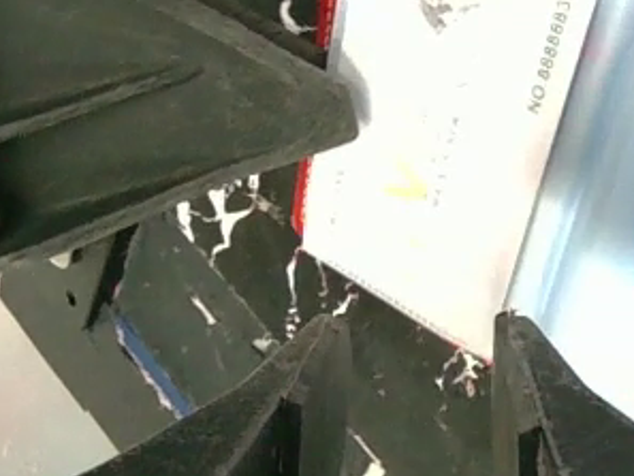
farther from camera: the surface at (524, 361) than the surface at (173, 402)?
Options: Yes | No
No
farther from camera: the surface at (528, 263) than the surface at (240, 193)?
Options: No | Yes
No
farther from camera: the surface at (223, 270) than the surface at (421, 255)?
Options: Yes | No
Yes
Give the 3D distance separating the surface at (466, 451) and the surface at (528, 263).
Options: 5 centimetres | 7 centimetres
7 centimetres
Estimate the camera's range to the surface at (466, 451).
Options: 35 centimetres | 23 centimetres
23 centimetres
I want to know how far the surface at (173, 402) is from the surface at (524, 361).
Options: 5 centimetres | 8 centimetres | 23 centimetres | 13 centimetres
23 centimetres
